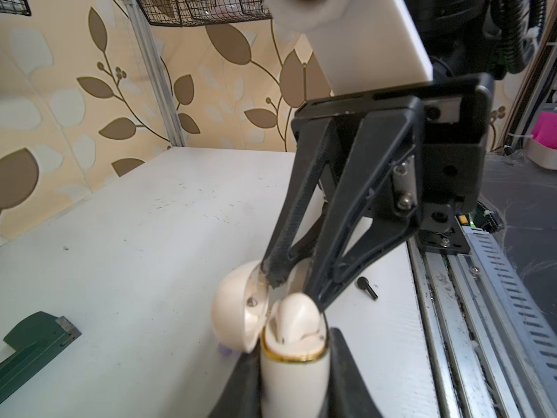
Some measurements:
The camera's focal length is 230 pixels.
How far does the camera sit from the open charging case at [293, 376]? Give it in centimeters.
approx. 6.9 centimeters
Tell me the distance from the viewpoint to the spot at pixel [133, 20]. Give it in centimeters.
approx. 67.2 centimeters
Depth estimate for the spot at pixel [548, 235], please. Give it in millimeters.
approx. 327 millimeters
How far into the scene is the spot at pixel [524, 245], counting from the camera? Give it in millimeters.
approx. 317 millimeters
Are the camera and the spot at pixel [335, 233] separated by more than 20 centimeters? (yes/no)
no
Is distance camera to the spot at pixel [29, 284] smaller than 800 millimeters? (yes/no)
yes
